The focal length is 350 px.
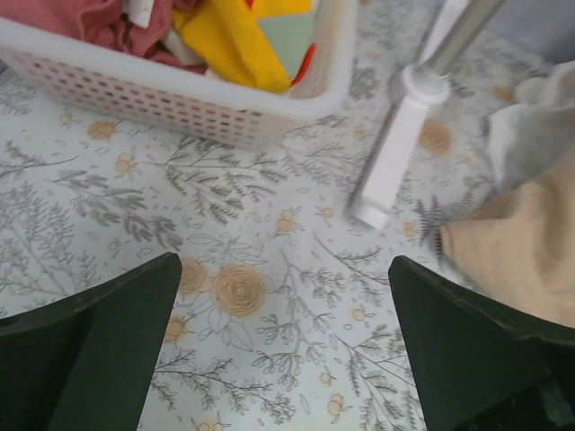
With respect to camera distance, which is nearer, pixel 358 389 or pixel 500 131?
pixel 358 389

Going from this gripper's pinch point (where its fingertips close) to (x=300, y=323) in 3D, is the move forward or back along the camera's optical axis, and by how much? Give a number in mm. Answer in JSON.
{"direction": "forward", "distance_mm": 114}

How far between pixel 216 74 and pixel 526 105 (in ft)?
1.154

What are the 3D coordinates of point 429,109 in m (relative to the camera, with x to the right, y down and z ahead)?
(0.146, -0.116, 0.364)

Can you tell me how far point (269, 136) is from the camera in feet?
0.897

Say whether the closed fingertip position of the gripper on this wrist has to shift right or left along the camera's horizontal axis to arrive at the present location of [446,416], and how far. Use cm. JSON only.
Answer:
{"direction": "right", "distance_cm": 4.9}

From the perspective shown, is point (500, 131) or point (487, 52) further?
point (487, 52)

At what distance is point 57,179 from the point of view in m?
0.263

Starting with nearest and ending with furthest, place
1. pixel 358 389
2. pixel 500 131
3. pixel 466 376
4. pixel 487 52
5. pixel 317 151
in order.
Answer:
1. pixel 466 376
2. pixel 358 389
3. pixel 317 151
4. pixel 500 131
5. pixel 487 52

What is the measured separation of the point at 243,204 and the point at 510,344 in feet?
0.785

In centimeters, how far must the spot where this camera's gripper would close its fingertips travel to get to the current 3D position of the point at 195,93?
11.3

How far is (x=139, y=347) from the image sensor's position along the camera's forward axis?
0.113 m

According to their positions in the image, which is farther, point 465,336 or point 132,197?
point 132,197

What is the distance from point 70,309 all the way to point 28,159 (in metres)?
0.239

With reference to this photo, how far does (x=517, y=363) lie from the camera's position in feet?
0.226

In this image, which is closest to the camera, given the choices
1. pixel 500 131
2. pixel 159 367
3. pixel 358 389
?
pixel 159 367

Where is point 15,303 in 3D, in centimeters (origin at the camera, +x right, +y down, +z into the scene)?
(-17.9, 5.4, 22.6)

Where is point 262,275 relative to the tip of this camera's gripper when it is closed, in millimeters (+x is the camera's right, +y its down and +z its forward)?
(-17, 24, 123)

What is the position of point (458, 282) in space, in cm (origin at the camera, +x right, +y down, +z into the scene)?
(15.1, 5.5, 31.1)

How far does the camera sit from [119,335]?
0.099m

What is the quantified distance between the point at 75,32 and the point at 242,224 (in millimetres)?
182

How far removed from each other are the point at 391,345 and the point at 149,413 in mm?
179

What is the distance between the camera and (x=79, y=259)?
0.245 metres

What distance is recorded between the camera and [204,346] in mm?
242

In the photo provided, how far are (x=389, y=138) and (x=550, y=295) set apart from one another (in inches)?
7.67

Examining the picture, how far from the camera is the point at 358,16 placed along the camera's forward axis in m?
0.428

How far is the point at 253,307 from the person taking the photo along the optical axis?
0.260 meters
